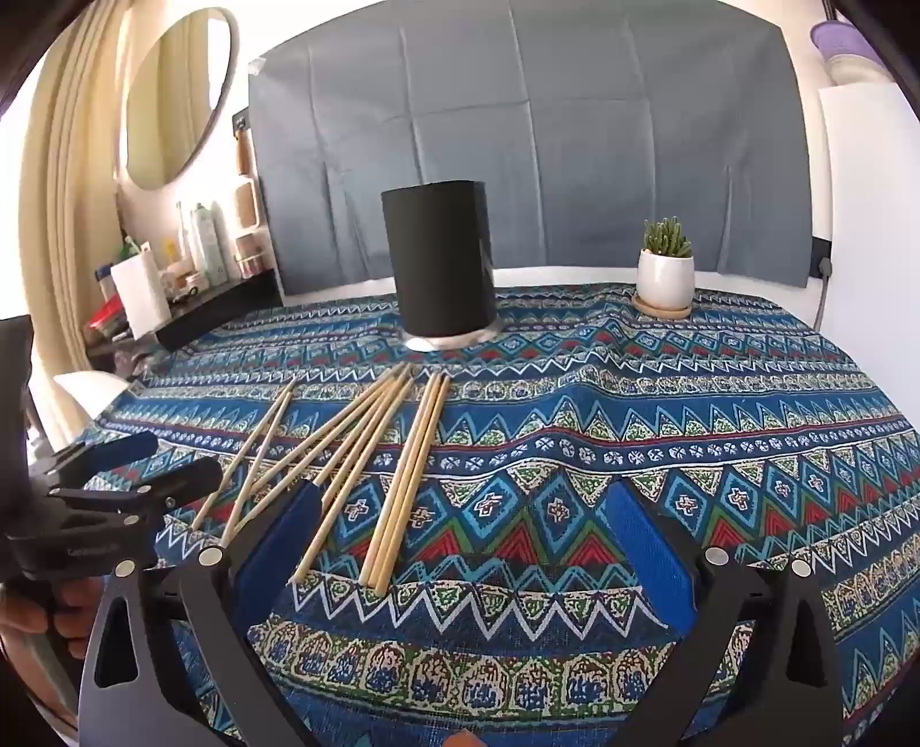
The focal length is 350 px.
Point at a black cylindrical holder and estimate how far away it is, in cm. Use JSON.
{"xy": [436, 224], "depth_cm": 29.7}
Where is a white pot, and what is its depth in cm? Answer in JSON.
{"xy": [666, 284], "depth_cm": 35.3}
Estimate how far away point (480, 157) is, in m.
0.511
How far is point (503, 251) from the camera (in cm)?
59.3
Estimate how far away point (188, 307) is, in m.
0.536
